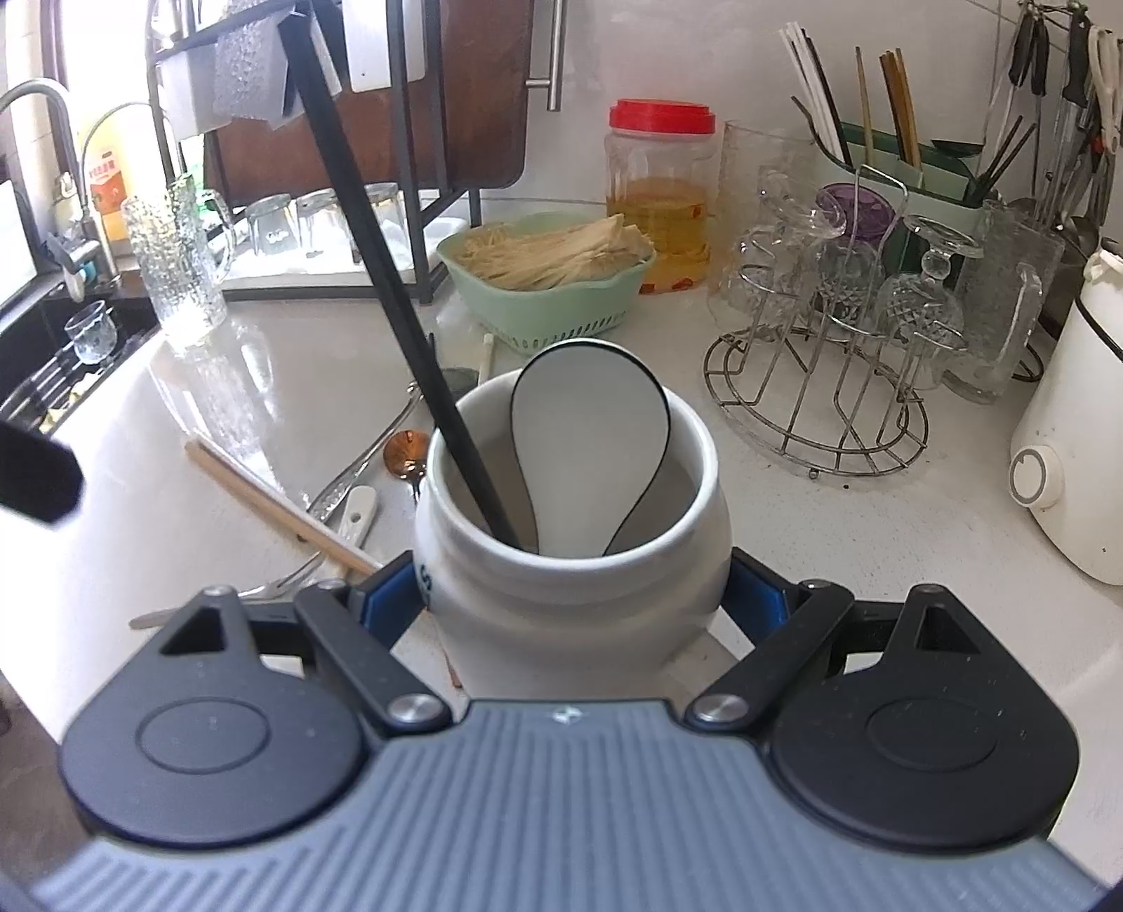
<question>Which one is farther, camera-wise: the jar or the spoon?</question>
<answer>the spoon</answer>
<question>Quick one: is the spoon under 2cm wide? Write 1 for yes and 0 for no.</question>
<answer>0</answer>
